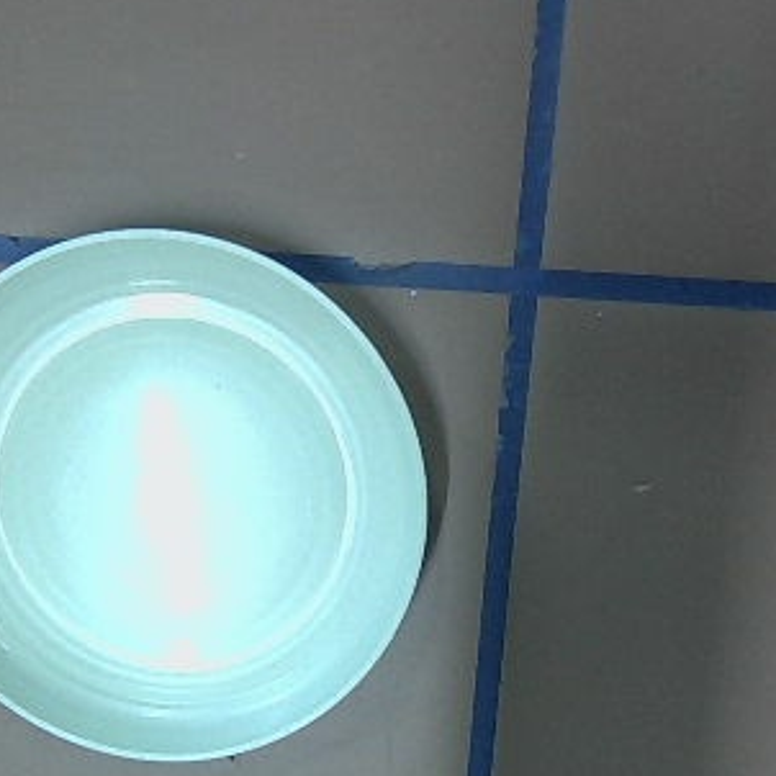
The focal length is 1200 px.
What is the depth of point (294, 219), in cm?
43.3
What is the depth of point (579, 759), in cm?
48.1
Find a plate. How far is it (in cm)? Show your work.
Pixel: (158, 461)
Edge pixels: (159, 229), (159, 759)
Size in pixels = 759 − 229 = 530 px
Physical size ≈ 19.6 cm
Depth = focal length × physical size / size in pixels = 1200 × 19.6 / 530 = 44.4 cm
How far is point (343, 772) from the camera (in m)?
0.487
